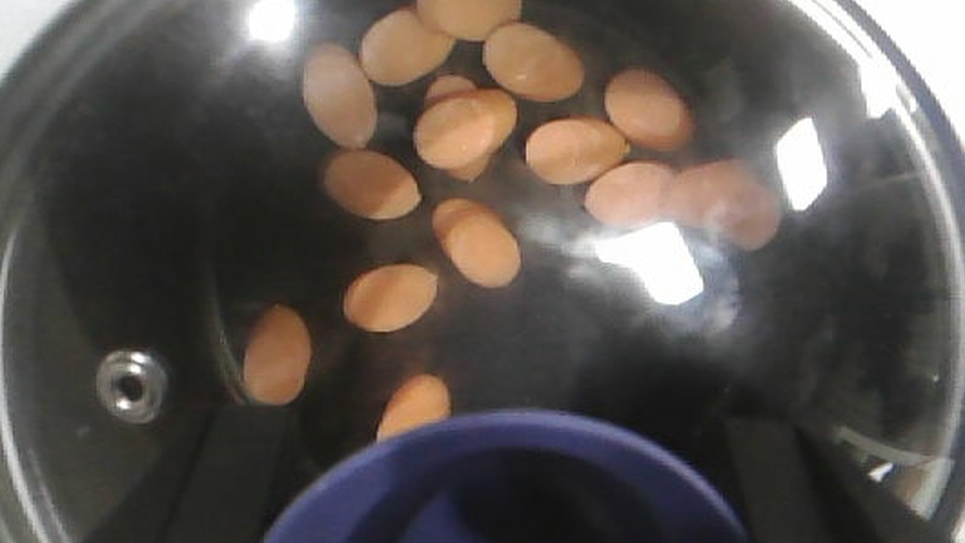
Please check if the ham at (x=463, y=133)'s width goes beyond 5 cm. Nope.
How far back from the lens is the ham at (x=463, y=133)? 0.220 m.
